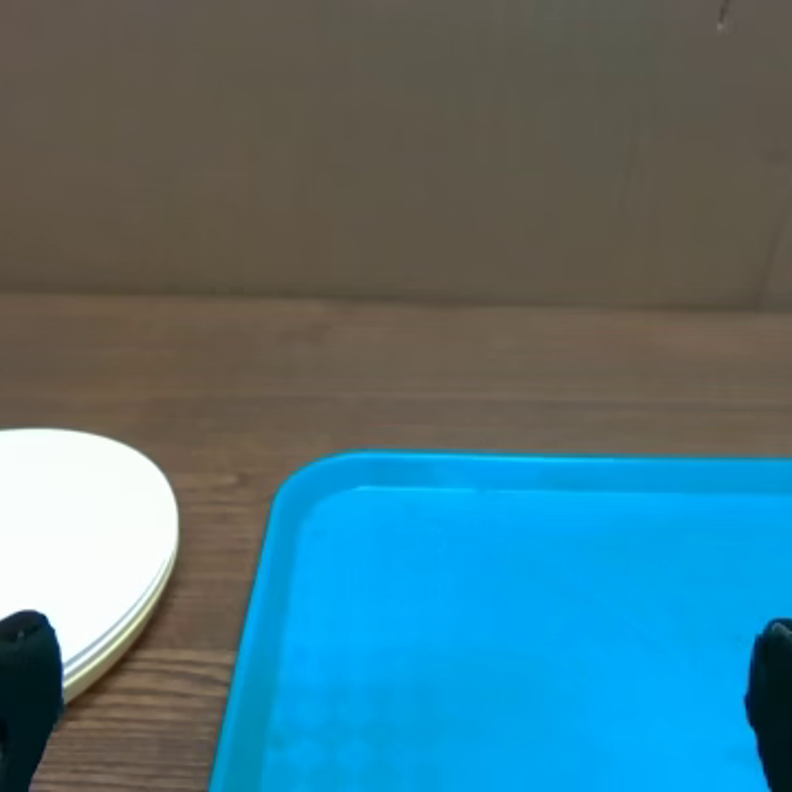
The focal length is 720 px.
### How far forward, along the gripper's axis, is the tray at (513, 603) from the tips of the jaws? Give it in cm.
17.5

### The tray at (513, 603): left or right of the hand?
right

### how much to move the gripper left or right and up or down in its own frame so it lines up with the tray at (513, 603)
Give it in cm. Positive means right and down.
[4.8, 15.1]

